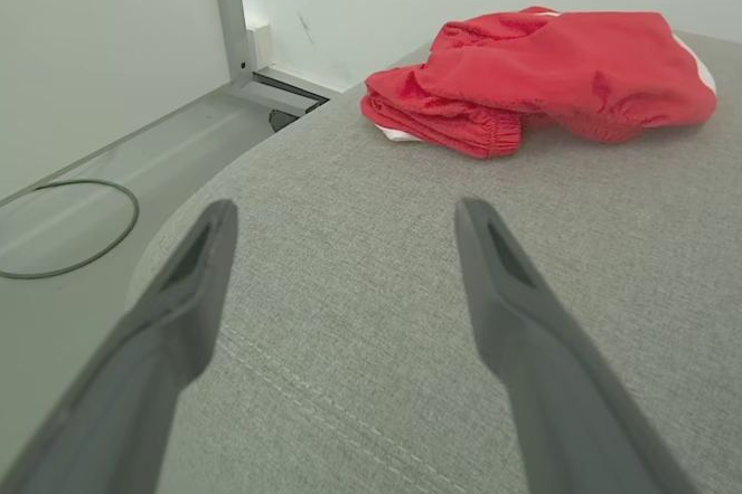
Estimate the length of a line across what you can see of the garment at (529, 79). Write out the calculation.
Physical size ~ 21.5 cm
Endpoints: (364, 99), (697, 60)
Size in pixels = sqrt((697 - 364)**2 + (99 - 60)**2) = 335 px
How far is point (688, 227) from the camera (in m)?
0.261
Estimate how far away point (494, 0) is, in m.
0.743
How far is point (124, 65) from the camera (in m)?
0.837
